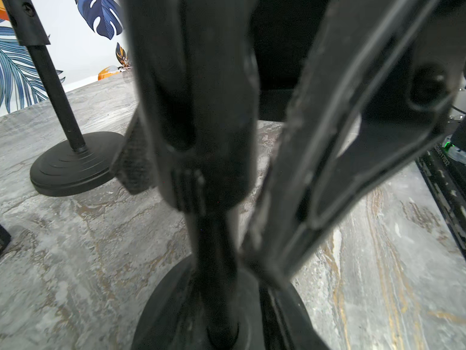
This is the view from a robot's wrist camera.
[request] Looking down the gripper's axis, how far ahead of the tips is the thin black metal pole at pixel [38, 51] (cm)?
[reply] Approximately 16.5 centimetres.
[request] State whether the thin black metal pole at pixel [38, 51] appears left or right of the gripper.
[reply] Left.
[request] how much up/down does the arm need to go, in the tool frame, to face the thin black metal pole at pixel [38, 51] straight on
In cm, please.
[reply] 8.7 centimetres up.
